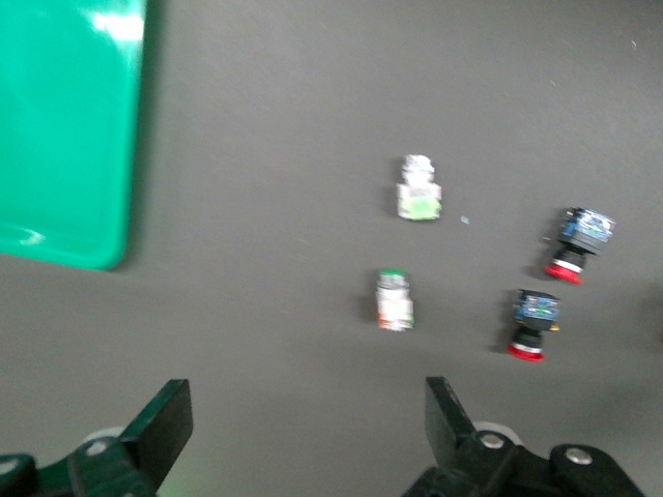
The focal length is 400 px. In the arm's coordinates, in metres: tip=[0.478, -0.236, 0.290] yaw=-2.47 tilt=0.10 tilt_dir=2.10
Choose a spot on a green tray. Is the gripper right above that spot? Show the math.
Green tray: at (69, 52)
Going straight down, the gripper lands at: (329, 260)
Offset right in the picture ≈ -0.260 m
Offset up in the picture ≈ 0.222 m
Picture right, in the arm's axes = (cos(yaw), sin(yaw)) = (cos(-2.47), sin(-2.47)) = (-0.783, -0.622)
Picture up, in the arm's axes = (-sin(yaw), cos(yaw)) = (0.622, -0.783)
Move = offset right · picture right + offset up · picture up = -0.260 · (-0.783, -0.622) + 0.222 · (0.622, -0.783) = (0.342, -0.012) m
New position = tip + move = (0.478, -0.236) + (0.342, -0.012) = (0.820, -0.248) m
Distance to move = √(0.342² + (-0.012)²) = 0.342 m
Lined up (within 0.02 m)? 0.342 ≥ 0.02, so no
